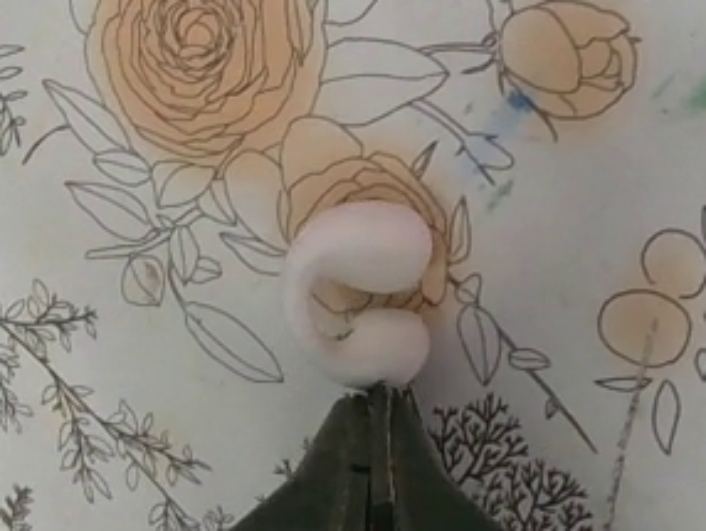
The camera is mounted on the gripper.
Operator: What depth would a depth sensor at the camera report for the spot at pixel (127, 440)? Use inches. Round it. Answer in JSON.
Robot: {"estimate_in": 7}
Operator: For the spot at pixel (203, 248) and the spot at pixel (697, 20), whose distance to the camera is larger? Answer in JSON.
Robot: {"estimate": "spot at pixel (203, 248)"}
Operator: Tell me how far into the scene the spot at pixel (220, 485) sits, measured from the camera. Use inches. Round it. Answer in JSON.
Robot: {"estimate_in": 7}
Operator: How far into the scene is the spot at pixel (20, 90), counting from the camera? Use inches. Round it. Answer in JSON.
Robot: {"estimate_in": 7}
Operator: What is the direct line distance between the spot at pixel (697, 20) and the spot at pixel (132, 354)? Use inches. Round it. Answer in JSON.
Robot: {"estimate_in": 4}
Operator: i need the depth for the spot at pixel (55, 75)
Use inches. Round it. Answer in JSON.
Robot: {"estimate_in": 6}
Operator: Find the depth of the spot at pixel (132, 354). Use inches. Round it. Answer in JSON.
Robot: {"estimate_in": 7}
